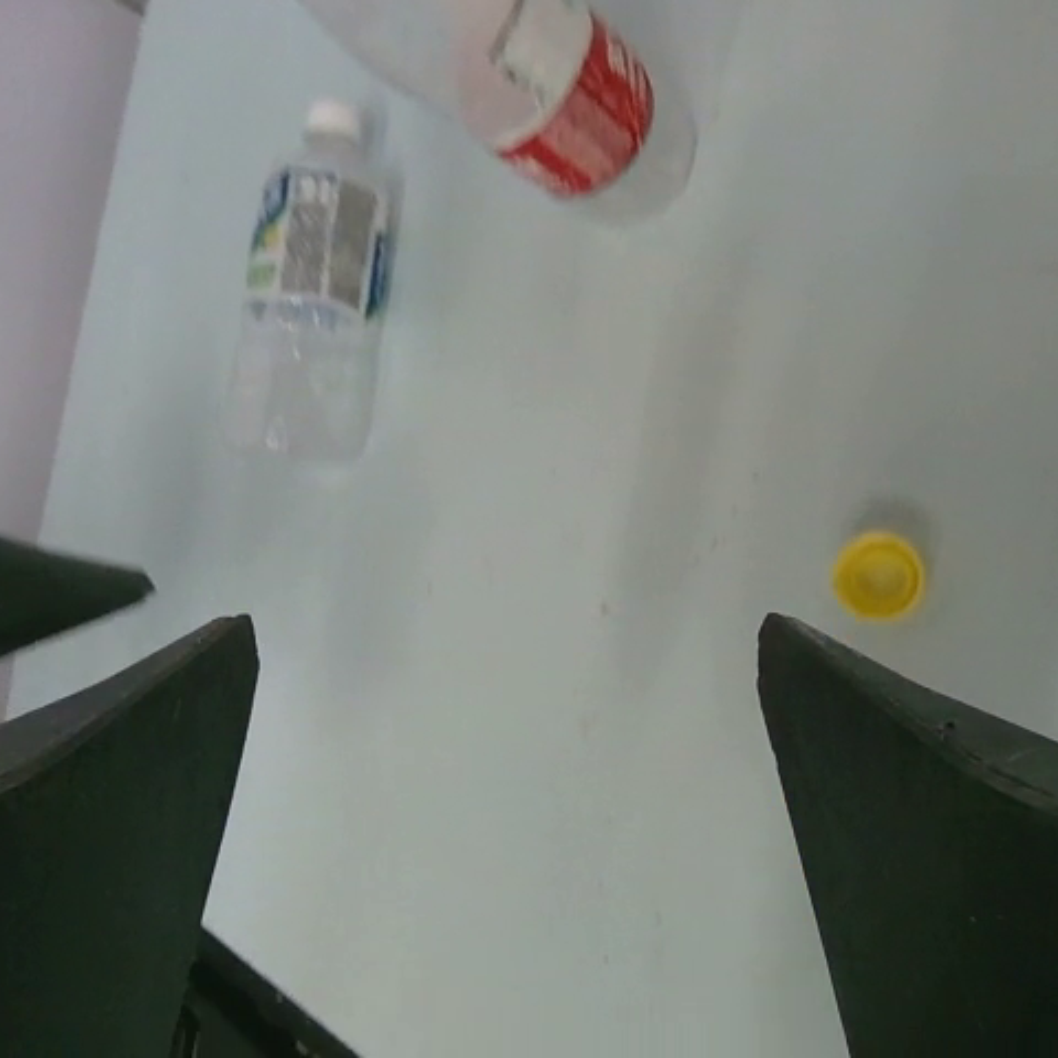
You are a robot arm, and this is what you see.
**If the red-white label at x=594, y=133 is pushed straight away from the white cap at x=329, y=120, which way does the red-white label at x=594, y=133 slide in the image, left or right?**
right

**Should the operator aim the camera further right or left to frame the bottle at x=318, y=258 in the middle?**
left

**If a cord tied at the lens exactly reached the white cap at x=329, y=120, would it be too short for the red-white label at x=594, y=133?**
no

